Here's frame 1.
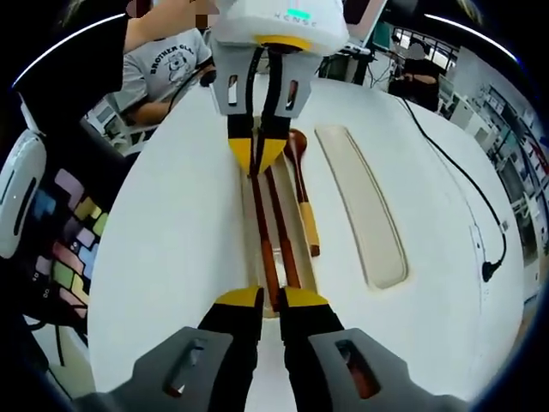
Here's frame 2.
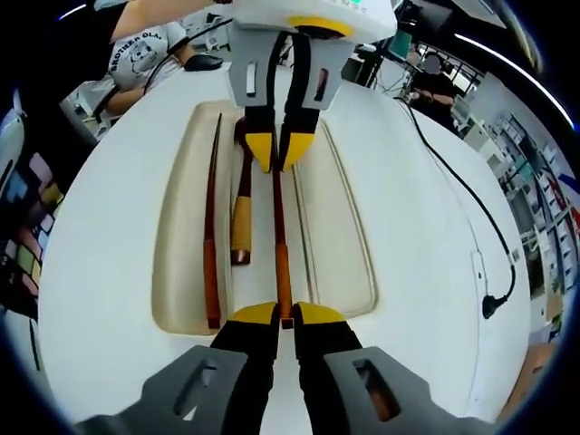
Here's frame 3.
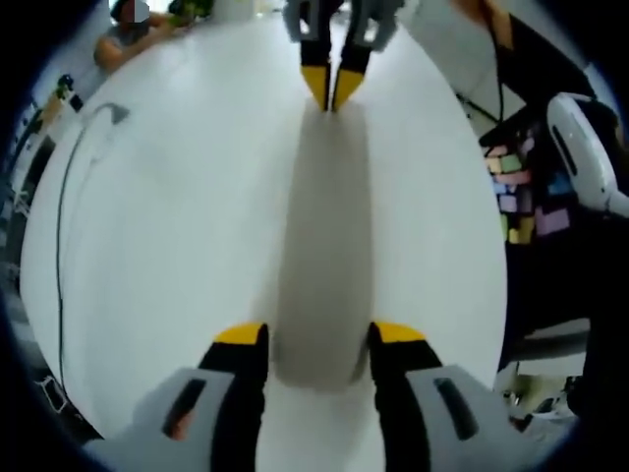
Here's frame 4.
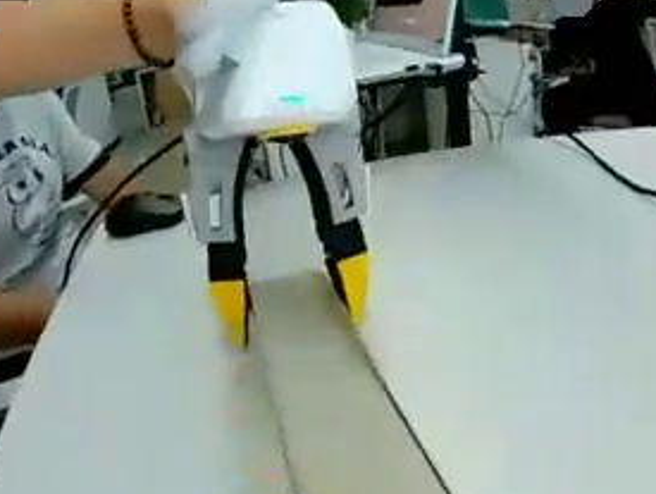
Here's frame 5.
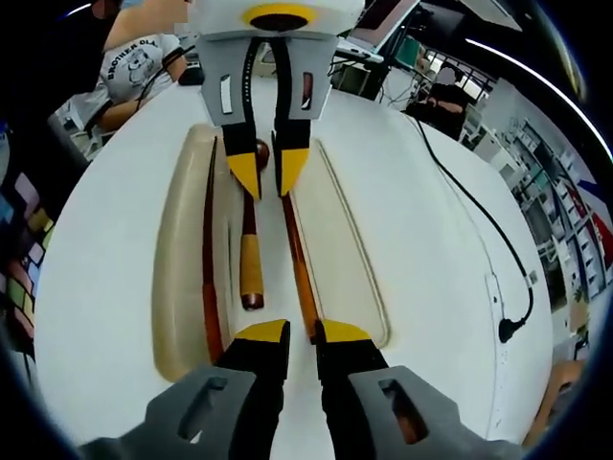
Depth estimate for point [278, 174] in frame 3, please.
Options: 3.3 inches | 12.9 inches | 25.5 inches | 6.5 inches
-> 6.5 inches
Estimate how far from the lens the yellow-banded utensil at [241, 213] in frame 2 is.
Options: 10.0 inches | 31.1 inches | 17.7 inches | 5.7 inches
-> 5.7 inches
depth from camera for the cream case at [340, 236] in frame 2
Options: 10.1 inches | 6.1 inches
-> 6.1 inches
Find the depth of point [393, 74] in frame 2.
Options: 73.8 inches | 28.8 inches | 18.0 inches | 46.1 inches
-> 46.1 inches
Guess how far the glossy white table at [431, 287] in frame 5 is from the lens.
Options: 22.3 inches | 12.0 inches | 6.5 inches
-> 6.5 inches
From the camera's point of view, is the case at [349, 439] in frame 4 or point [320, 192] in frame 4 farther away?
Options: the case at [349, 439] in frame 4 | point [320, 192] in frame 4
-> point [320, 192] in frame 4
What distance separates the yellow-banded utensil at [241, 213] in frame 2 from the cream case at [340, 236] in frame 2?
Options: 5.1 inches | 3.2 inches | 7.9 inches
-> 3.2 inches
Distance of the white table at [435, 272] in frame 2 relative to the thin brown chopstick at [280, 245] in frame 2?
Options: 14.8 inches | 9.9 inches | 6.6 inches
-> 6.6 inches
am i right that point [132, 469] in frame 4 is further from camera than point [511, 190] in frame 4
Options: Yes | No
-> No
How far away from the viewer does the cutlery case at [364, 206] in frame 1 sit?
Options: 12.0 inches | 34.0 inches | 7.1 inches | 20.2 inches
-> 7.1 inches
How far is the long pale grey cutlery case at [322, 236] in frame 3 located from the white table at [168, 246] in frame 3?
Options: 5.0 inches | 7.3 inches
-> 5.0 inches
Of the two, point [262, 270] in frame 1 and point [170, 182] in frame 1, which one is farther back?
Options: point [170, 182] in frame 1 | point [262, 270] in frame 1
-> point [170, 182] in frame 1
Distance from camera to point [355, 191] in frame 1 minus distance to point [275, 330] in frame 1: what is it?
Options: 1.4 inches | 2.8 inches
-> 2.8 inches
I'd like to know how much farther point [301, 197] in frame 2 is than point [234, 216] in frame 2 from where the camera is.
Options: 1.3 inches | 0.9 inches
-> 0.9 inches
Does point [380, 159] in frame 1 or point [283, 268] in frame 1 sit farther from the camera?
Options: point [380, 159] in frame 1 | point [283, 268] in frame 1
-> point [380, 159] in frame 1
